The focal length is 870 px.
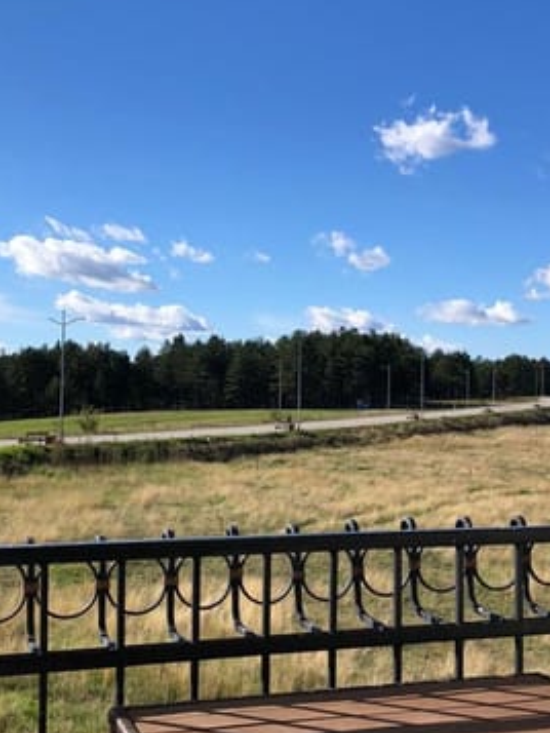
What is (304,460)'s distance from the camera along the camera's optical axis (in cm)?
3330

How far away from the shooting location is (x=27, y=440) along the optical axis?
34.7 m

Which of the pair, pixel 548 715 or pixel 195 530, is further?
pixel 195 530

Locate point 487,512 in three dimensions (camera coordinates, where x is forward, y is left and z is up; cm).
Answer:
(1975, -483, -333)

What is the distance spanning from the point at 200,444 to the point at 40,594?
33.6 meters

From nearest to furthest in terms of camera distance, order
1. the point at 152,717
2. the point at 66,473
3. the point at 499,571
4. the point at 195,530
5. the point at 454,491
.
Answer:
the point at 152,717 < the point at 499,571 < the point at 195,530 < the point at 454,491 < the point at 66,473

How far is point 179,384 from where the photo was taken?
74.4 meters

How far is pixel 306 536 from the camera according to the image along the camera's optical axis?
204cm

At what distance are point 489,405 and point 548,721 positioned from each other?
7521 centimetres

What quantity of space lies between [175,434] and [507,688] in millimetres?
38276

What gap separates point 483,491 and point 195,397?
2071 inches

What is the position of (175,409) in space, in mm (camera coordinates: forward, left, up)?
(73649, 8361, -3688)

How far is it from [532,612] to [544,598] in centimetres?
1018

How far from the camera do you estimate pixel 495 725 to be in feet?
5.68

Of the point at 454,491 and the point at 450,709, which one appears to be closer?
the point at 450,709

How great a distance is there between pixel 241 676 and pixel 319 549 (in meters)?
5.26

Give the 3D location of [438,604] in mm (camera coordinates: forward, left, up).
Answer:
(11161, -2098, -3067)

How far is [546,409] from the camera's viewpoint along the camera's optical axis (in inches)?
2526

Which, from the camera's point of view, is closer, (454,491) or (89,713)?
(89,713)

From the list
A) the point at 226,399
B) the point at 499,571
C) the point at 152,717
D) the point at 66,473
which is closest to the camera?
the point at 152,717

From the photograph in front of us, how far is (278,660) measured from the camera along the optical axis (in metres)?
7.29

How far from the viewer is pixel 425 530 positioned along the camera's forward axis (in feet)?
7.00

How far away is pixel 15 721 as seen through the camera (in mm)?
6148
